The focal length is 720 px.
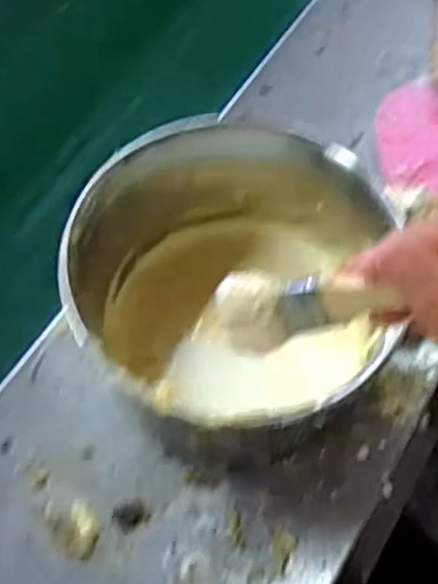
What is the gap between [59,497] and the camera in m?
0.424

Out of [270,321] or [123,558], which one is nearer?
[270,321]

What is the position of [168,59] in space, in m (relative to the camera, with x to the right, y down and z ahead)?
(-0.052, -0.242, 0.769)

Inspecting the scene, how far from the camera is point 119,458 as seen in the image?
1.428ft

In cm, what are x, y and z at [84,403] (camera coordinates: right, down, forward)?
(-8.1, 6.9, 44.5)

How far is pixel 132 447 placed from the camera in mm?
438

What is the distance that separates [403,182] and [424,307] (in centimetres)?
28.3

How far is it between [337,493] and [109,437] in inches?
5.55

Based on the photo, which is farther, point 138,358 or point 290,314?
point 138,358

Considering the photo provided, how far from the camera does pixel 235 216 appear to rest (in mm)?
469

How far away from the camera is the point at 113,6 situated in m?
0.792

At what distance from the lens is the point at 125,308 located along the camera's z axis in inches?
17.53

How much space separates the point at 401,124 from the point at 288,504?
11.80 inches

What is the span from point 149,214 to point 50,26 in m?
0.438

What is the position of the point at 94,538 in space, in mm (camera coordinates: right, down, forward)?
(-71, 141, 413)

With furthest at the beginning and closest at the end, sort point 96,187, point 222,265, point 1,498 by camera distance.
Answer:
point 222,265, point 1,498, point 96,187

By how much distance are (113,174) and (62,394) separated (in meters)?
0.141

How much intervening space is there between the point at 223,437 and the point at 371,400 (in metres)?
0.095

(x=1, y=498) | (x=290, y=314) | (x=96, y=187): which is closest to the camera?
(x=290, y=314)

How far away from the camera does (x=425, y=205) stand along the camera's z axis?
1.442ft

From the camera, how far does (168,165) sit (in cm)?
41.4

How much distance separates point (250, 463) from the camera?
42.3 cm
